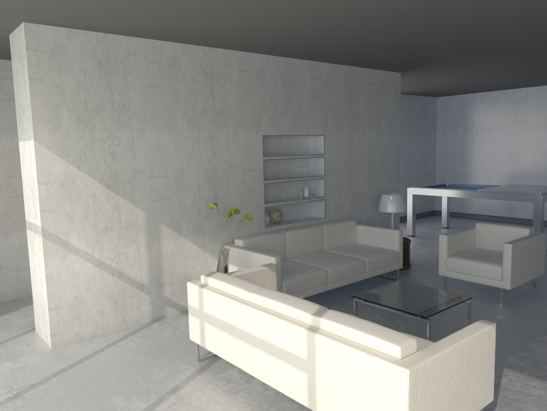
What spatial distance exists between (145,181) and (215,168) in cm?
73

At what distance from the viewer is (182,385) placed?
3.13 metres

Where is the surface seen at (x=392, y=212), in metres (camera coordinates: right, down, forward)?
(1.46, 0.09, 5.80)

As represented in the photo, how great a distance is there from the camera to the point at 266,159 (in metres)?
5.03

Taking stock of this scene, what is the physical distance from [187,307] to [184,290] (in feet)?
0.57

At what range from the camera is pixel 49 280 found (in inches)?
147

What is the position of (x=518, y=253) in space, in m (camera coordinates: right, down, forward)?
(2.33, 0.45, 4.50)

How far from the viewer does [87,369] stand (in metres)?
3.39

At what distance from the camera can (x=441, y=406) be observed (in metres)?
2.21

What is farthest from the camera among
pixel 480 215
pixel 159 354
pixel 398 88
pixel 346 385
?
pixel 480 215

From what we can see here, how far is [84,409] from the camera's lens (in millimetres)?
2870

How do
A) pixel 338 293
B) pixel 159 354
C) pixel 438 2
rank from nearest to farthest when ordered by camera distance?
pixel 438 2 < pixel 159 354 < pixel 338 293

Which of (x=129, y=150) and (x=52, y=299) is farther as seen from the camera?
(x=129, y=150)

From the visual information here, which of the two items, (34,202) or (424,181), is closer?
(34,202)

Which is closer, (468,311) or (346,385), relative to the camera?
(346,385)

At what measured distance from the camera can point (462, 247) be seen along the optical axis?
16.8 ft

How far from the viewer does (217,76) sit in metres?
4.57

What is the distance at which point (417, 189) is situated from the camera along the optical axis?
25.5 feet

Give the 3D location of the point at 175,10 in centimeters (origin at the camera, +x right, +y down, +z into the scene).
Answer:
(-68, -135, 328)

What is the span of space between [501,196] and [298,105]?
343 centimetres

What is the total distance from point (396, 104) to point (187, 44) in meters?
3.21

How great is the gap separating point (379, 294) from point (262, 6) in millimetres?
2643

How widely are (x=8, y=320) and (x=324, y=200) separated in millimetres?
3508
